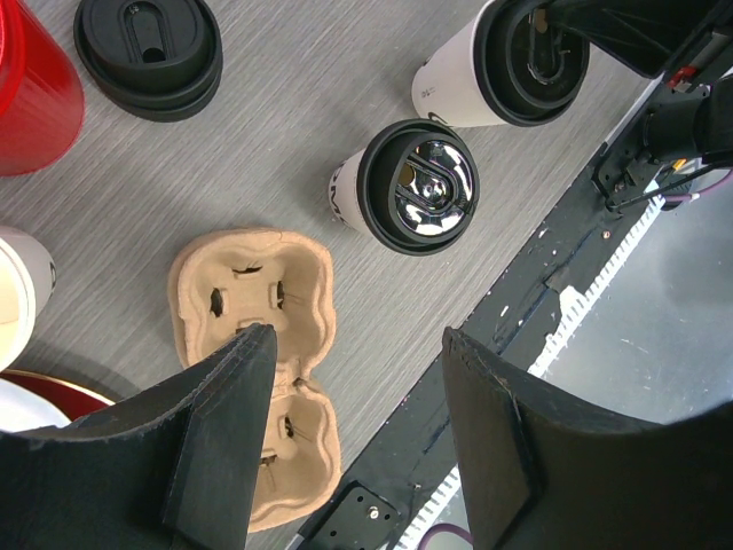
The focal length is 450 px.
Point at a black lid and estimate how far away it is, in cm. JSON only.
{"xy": [151, 52], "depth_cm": 28.4}
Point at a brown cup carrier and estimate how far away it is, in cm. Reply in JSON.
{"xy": [235, 280], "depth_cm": 32.5}
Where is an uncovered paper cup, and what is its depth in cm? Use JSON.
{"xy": [26, 264], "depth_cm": 23.4}
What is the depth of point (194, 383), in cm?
9.3
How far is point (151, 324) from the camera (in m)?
0.346
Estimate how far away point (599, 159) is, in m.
0.502
